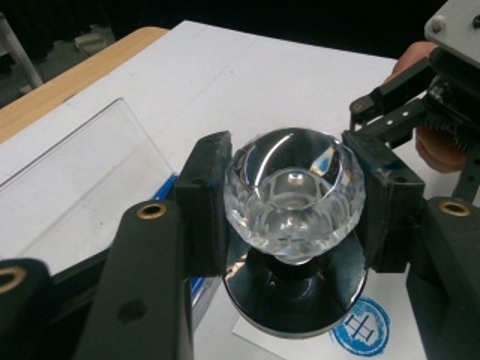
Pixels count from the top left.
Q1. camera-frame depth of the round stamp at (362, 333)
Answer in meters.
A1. 0.226 m

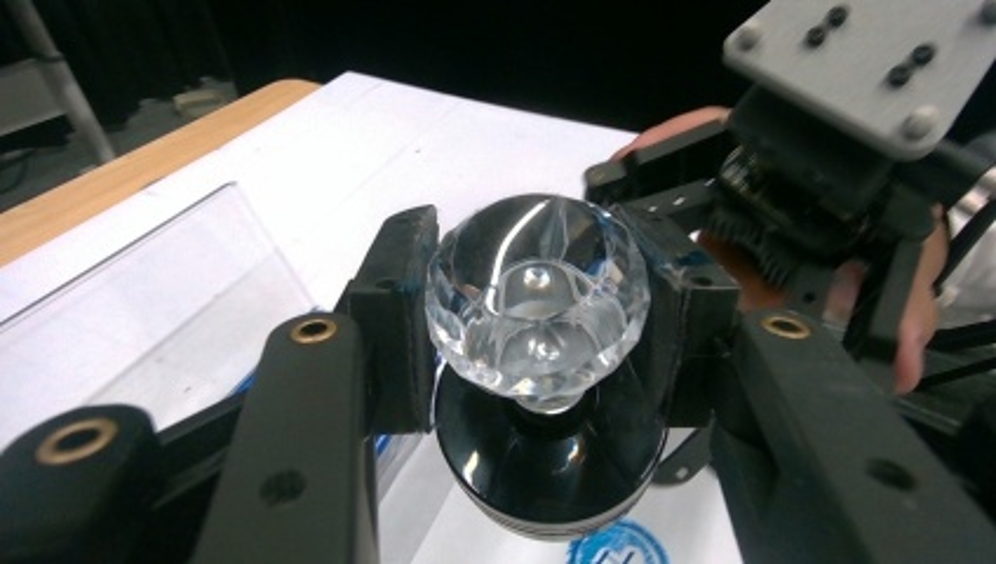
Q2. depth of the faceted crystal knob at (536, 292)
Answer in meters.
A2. 0.091 m

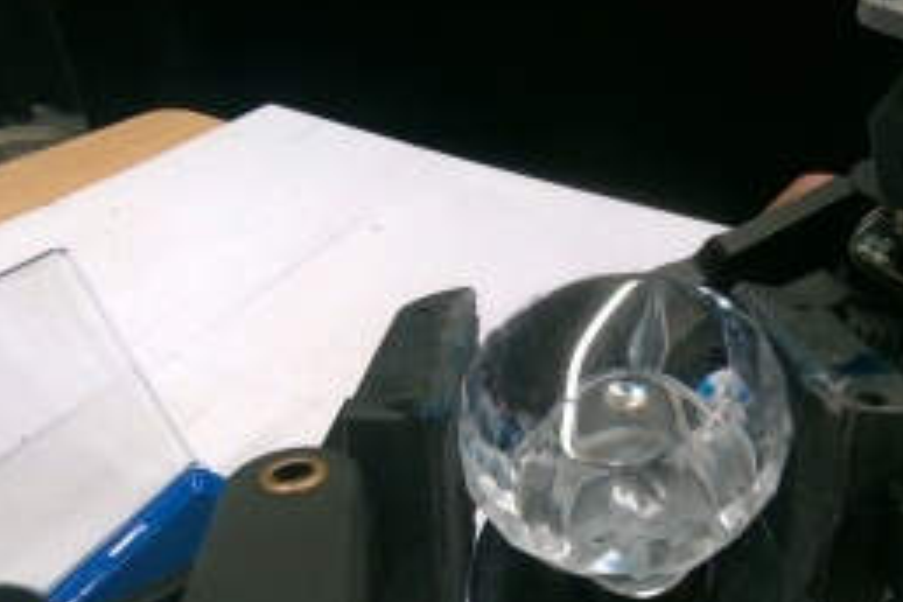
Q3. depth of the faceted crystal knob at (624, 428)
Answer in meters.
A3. 0.089 m

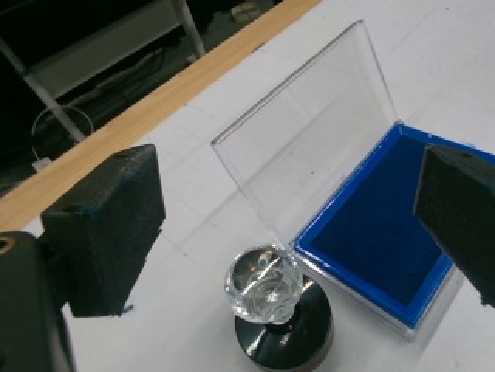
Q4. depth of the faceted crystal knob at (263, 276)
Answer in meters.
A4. 0.145 m

